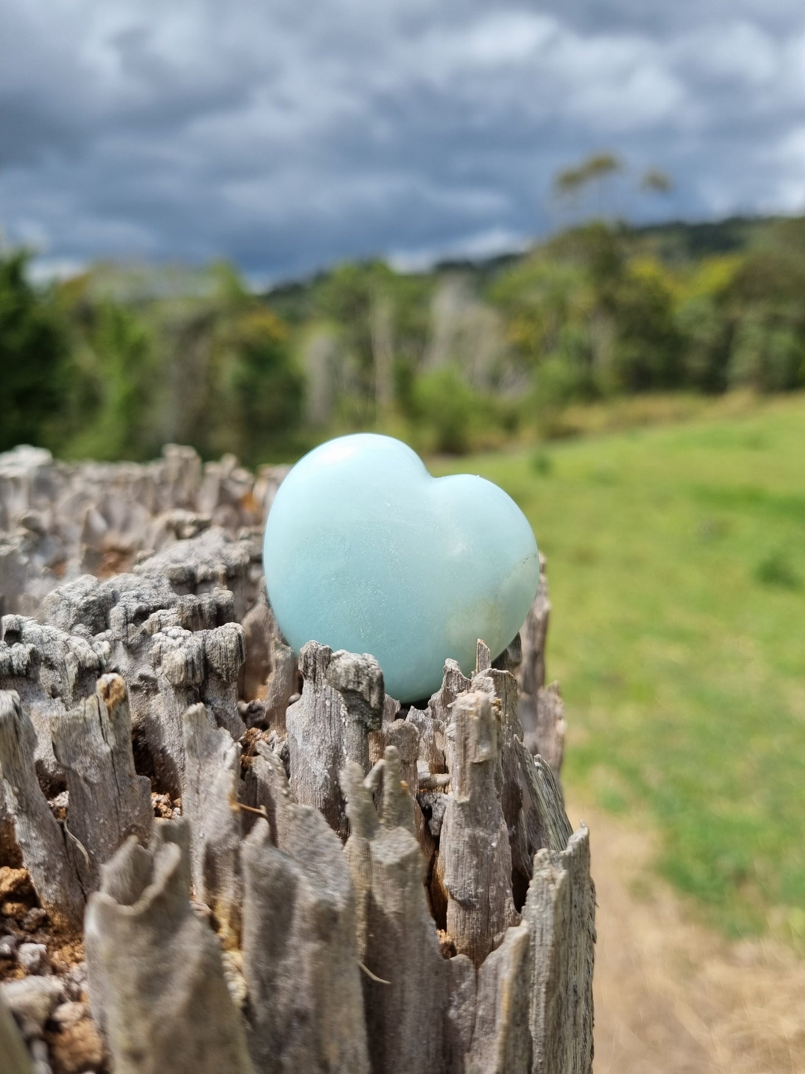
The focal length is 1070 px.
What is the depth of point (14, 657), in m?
0.19
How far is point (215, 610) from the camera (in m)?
0.20
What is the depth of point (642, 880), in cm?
28.8
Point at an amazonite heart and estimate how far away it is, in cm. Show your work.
Pixel: (396, 562)
Opposite edges: (272, 510), (527, 611)
Size in the image = √((527 − 272)² + (611 − 510)²) = 274 px
True size ≈ 5.2 cm
Distance = focal length × true size / size in the image = 1070 × 5.2 / 274 = 20.3 cm
